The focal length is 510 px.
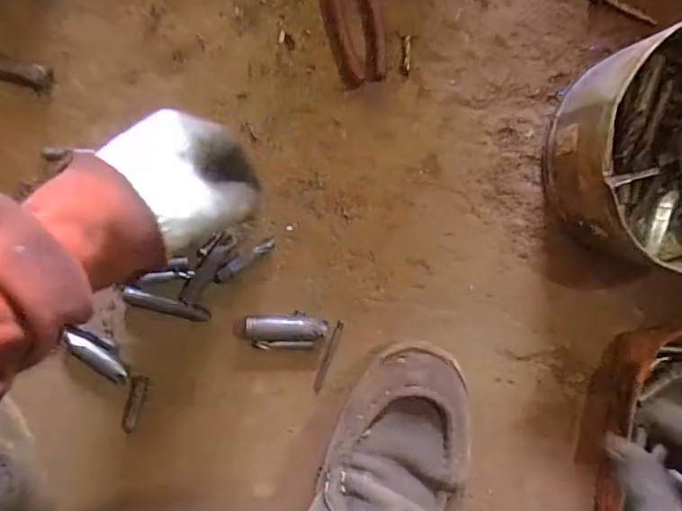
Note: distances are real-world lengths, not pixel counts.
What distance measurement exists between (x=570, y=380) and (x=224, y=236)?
0.339 metres

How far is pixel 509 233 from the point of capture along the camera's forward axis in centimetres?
44.9

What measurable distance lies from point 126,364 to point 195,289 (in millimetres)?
87

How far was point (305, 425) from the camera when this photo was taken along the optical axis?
439mm

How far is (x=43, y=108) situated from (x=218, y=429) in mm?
302

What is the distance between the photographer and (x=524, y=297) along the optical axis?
455 mm

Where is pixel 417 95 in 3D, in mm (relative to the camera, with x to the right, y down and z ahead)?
(64, -134, 426)

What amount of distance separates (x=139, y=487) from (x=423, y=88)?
41.9cm

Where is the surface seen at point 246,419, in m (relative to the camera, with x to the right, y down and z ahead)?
(-0.082, 0.144, 0.444)

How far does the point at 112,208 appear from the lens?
0.275 metres

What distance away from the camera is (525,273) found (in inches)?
17.75

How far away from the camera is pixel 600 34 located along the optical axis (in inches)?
17.04

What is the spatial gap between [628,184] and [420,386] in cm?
25.1

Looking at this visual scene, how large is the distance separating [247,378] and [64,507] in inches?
7.07

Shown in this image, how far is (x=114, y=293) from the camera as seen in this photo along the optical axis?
424mm

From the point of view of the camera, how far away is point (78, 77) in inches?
15.96

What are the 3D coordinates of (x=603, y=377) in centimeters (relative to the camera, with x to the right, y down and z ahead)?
(24.4, 11.3, 47.1)

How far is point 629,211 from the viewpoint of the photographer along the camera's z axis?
441 mm
